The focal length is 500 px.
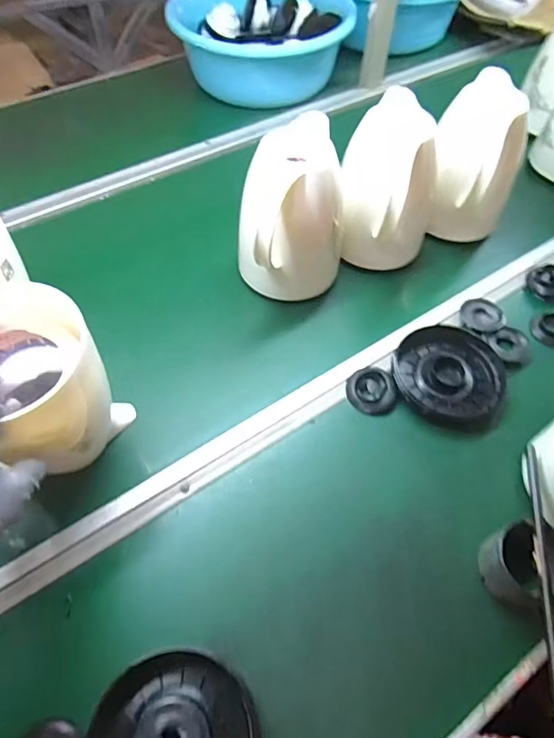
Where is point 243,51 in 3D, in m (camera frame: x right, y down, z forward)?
(-0.066, -0.619, 0.970)

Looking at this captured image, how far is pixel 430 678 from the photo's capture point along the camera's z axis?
0.467 m

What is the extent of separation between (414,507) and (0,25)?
96.60 inches

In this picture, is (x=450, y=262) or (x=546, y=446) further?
(x=450, y=262)

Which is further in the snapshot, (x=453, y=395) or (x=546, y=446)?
(x=453, y=395)

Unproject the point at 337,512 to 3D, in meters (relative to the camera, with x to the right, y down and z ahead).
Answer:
(0.066, 0.156, 0.541)

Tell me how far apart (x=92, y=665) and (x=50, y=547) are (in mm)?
121

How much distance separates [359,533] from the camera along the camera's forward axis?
53.1cm

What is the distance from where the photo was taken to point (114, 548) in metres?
0.521

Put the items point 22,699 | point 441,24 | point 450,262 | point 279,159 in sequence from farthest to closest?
point 441,24 → point 450,262 → point 279,159 → point 22,699

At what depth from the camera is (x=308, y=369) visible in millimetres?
706

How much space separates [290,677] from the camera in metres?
0.455

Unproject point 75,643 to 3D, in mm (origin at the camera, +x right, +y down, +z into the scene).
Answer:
(-192, 261, 473)

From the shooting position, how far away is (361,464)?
1.891 feet

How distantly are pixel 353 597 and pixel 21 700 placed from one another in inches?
12.40

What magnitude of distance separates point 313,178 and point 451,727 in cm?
57.8

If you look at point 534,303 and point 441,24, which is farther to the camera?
point 441,24

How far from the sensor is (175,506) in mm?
546

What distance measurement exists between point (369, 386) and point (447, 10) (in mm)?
989

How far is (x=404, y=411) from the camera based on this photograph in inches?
24.22

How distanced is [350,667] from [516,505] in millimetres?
253

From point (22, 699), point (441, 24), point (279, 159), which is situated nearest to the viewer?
point (22, 699)

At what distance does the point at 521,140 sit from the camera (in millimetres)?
684
